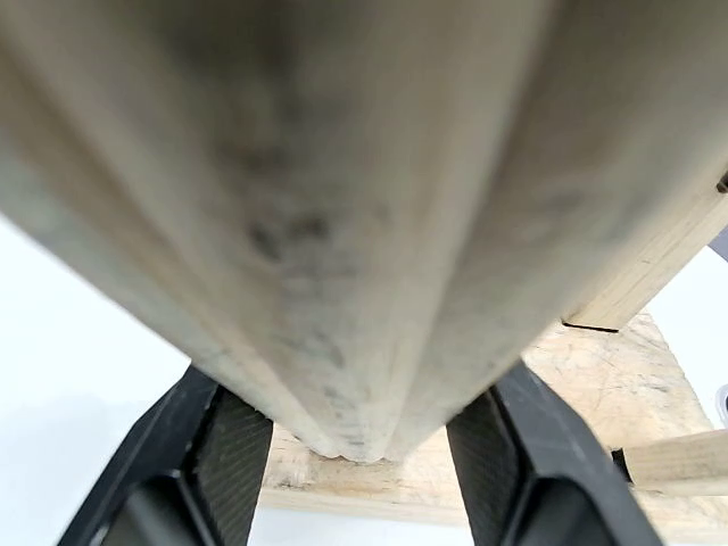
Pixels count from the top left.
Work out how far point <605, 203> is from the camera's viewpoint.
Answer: Roughly 1.4 inches
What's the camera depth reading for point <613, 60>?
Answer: Roughly 1.1 inches
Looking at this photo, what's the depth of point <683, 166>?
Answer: Roughly 1.3 inches
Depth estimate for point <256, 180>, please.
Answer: Roughly 1.3 inches
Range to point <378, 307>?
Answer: Roughly 1.8 inches
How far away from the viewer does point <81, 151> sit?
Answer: Roughly 1.3 inches
